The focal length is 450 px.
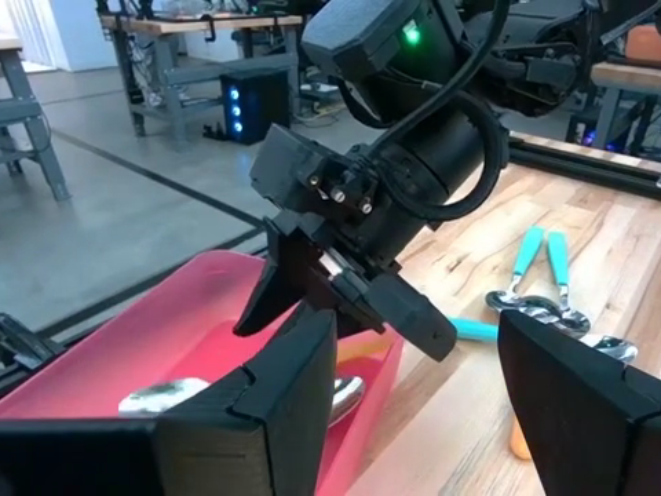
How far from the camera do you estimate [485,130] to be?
24.7 cm

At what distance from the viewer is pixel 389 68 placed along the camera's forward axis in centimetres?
21.9

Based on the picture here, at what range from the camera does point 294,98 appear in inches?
145.15

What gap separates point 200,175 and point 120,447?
3002 mm

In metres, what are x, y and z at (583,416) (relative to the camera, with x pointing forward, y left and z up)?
(0.066, -0.040, -0.027)

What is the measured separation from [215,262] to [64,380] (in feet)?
0.438

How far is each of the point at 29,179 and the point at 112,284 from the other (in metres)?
1.470

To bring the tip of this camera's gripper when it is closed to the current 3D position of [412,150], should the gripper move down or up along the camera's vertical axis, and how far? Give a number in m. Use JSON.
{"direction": "up", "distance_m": 0.074}

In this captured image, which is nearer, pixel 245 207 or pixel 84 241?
pixel 84 241

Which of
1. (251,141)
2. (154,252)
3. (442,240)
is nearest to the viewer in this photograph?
(442,240)

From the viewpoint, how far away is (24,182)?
2848 mm

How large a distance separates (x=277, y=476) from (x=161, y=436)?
0.107ft

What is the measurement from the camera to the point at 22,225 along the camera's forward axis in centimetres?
237.7

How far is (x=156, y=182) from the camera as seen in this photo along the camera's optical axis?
9.251 ft

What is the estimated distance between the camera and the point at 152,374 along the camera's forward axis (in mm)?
353

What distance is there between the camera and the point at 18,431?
1.47 inches

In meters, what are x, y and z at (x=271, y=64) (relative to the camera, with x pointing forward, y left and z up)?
(3.536, 0.446, 1.431)

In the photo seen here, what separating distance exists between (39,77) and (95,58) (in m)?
0.658

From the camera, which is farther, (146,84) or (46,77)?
(46,77)

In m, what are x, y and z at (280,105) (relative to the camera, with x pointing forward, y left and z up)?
(3.523, 0.381, 1.105)

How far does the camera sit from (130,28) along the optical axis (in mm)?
3033

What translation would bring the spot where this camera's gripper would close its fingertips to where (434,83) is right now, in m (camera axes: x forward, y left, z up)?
(0.116, -0.032, 0.104)

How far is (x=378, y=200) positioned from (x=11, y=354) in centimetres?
30.7

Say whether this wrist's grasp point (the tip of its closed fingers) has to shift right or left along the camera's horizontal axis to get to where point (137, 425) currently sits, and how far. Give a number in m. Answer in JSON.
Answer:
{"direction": "left", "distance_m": 0.037}

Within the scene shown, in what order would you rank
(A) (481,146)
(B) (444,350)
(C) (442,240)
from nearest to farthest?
(B) (444,350), (A) (481,146), (C) (442,240)

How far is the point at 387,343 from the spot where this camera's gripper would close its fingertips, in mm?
244
